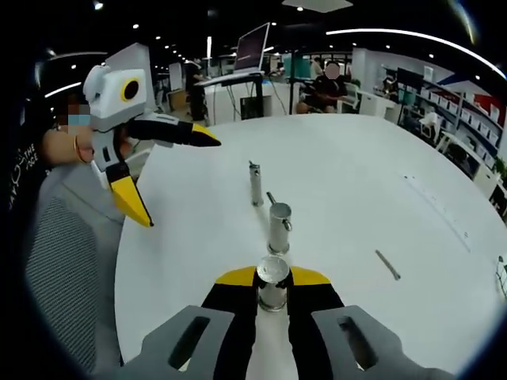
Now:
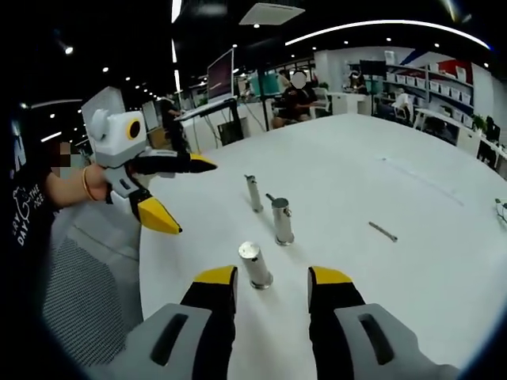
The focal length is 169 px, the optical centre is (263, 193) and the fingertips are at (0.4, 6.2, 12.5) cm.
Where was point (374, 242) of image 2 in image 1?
[376, 274]
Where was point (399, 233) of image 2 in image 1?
[403, 270]
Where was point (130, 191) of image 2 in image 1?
[108, 165]
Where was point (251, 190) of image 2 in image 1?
[253, 181]
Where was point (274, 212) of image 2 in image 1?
[272, 219]
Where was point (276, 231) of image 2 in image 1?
[270, 237]
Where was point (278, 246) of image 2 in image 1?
[269, 253]
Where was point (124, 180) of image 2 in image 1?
[107, 149]
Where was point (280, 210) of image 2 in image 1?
[278, 221]
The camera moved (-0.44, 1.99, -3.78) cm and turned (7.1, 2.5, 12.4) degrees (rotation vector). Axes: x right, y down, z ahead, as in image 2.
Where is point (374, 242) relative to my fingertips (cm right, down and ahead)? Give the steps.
Match in image 1: (376, 274)
Lens distortion: too large to triangulate
Estimated depth ≈ 18.2 cm
Right of the camera ≈ 14.7 cm
Down from the camera ≈ 6.6 cm
From the fingertips = (right, down, depth) − fingertips = (14.7, 6.6, 18.2) − (0.4, 6.2, 12.5) = (14.3, 0.4, 5.7) cm
Between the fingers? no
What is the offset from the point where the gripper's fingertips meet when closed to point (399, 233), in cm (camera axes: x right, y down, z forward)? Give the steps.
Match in image 1: (403, 270)
Lens distortion: too large to triangulate
Estimated depth ≈ 18.0 cm
Right of the camera ≈ 19.7 cm
Down from the camera ≈ 5.7 cm
From the fingertips = (right, down, depth) − fingertips = (19.7, 5.7, 18.0) − (0.4, 6.2, 12.5) = (19.3, -0.5, 5.5) cm
Between the fingers? no
